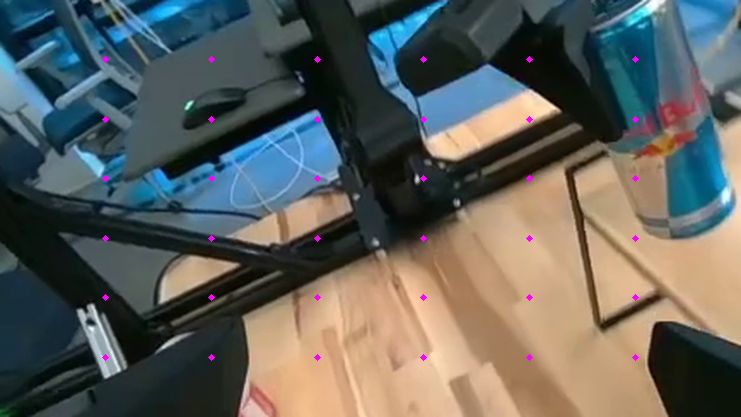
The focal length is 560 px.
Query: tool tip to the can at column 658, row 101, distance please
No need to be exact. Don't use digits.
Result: Twenty centimetres.
